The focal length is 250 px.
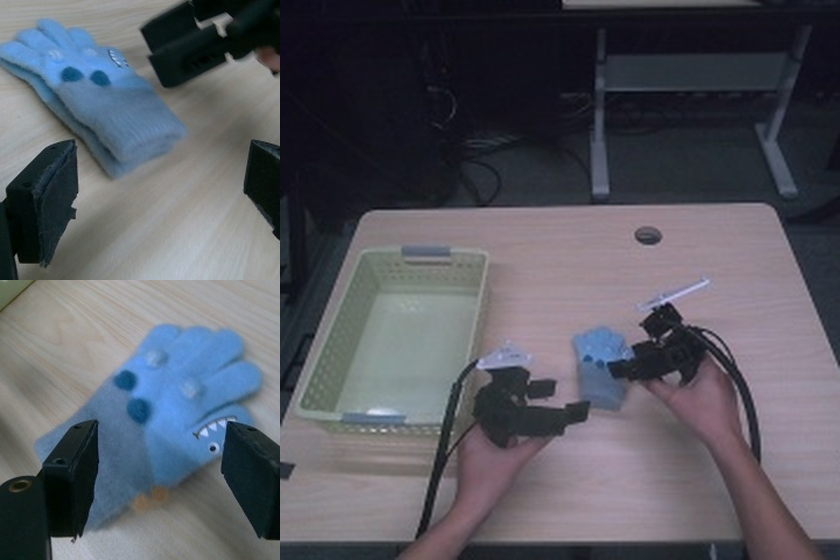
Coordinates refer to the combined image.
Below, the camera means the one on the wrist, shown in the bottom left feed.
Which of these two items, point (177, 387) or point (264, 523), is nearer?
point (264, 523)

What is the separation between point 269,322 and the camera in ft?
0.533

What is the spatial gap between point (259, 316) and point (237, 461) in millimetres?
122

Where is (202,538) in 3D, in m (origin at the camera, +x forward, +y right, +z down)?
(0.129, 0.032, 0.060)

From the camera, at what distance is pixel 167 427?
14.0cm

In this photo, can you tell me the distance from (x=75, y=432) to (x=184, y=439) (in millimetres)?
69

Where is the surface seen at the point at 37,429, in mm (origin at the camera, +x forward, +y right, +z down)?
(178, -72, 7)

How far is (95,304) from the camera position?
0.207m

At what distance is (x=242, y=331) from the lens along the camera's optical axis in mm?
165

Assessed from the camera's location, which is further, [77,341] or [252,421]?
[77,341]

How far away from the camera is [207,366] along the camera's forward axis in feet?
0.501

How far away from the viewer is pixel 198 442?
0.137 m

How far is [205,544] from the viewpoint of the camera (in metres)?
0.128

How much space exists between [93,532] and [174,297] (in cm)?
17.1

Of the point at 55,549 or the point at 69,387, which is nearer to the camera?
the point at 55,549

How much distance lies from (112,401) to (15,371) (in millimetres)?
105

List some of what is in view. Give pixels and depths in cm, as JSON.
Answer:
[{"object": "glove", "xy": [169, 407], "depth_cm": 14.3}]

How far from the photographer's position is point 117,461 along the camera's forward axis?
0.139m
